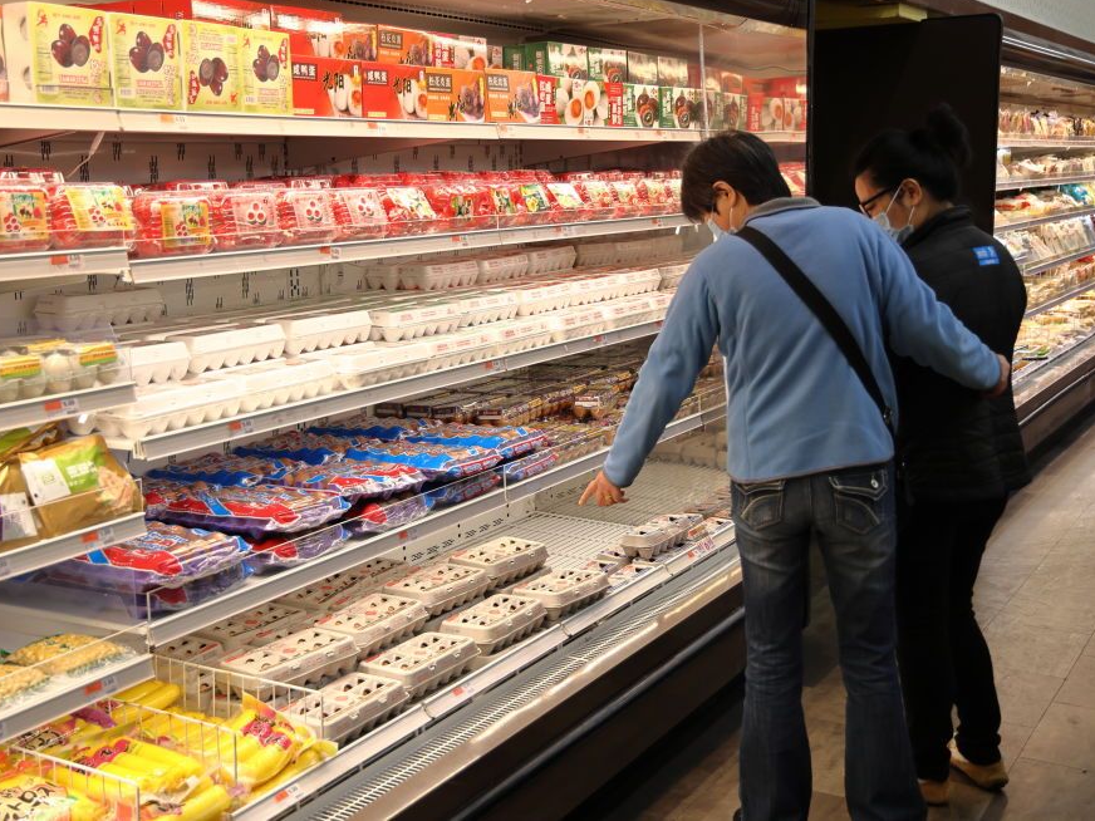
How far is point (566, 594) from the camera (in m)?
3.48
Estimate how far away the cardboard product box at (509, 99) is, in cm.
354.1
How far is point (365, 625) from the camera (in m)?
3.13
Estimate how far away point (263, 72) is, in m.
2.69
